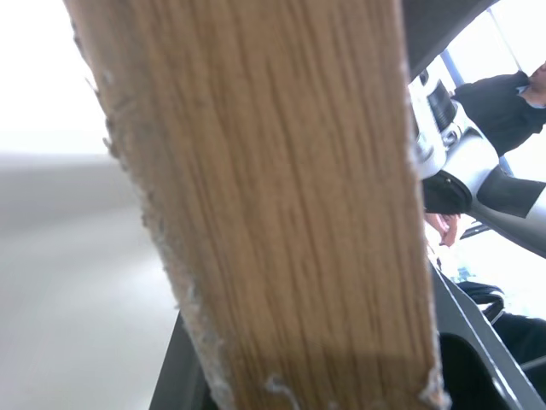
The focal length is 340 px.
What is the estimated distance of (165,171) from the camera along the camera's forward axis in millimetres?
47

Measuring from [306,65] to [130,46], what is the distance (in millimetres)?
23

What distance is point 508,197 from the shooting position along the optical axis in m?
0.29

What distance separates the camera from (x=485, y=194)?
1.002 ft

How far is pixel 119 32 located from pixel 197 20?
1.1 centimetres

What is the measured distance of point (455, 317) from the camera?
65mm

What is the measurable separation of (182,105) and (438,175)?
11.52 inches

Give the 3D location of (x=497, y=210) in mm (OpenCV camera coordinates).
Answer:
(203, 4, 301)

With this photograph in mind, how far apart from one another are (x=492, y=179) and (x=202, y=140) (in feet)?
1.10

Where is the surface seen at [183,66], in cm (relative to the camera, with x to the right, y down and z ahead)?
(-1.2, -1.8, 4.4)

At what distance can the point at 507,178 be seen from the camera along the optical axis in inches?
11.96

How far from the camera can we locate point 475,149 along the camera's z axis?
0.29 meters

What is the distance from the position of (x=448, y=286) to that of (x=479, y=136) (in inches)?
11.11

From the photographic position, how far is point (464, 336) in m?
0.06

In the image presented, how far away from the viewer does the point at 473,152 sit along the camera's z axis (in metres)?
0.29

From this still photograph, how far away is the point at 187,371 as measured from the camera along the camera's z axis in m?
0.06

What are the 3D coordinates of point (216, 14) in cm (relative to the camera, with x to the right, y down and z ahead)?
(-0.7, -2.4, 4.2)
